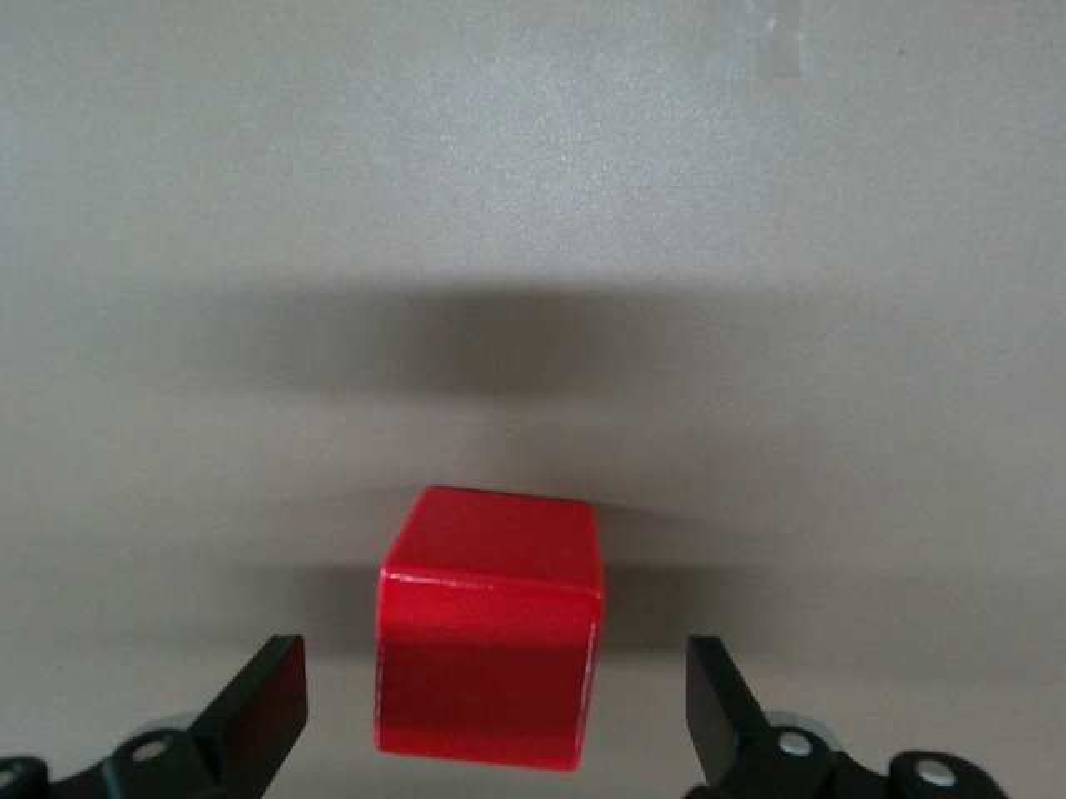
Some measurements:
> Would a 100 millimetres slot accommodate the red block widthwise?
yes
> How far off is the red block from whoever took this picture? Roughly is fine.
Depth: 142 millimetres.
